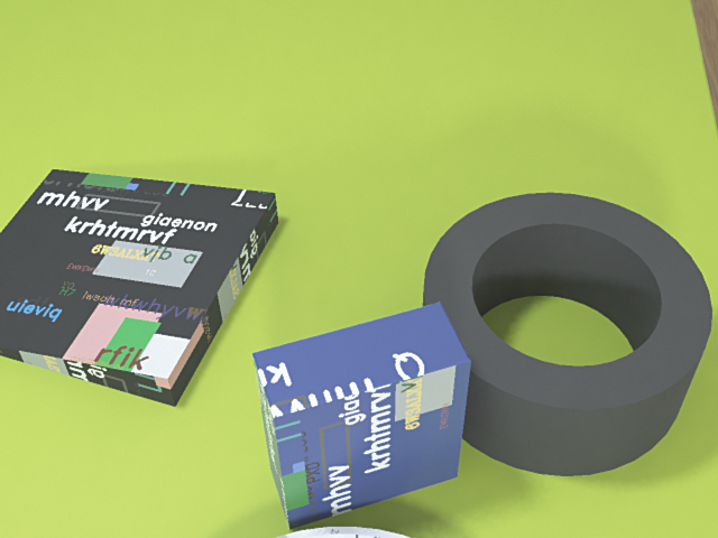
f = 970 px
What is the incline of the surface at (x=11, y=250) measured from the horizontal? Approximately 9°.
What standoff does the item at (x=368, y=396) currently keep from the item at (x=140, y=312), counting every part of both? Approximately 5.3cm.
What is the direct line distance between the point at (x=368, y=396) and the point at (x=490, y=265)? Approximately 11.8cm.
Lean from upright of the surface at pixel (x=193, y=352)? Approximately 0°.
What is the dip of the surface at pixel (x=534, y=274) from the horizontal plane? Approximately 90°.
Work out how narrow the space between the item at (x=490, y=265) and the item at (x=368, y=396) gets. Approximately 0.5cm.
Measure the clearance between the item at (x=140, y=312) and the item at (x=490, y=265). Approximately 8.9cm.
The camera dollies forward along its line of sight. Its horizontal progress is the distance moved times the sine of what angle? Approximately 42°.
